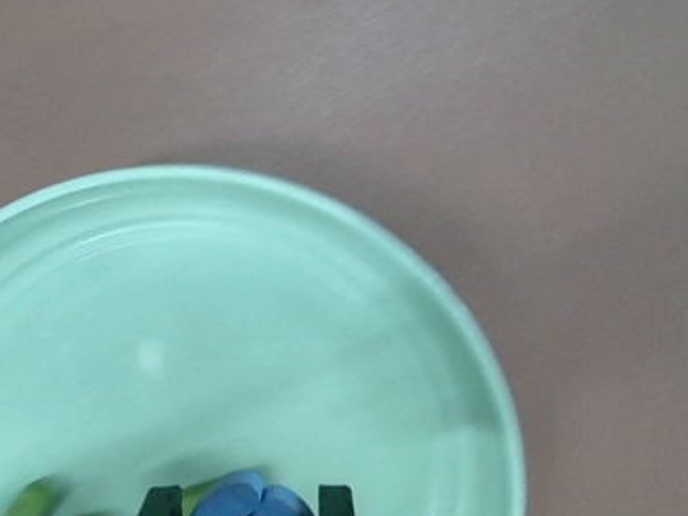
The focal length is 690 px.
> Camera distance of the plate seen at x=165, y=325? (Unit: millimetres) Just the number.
209
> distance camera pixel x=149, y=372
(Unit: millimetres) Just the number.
210
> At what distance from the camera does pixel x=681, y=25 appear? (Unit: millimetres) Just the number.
217
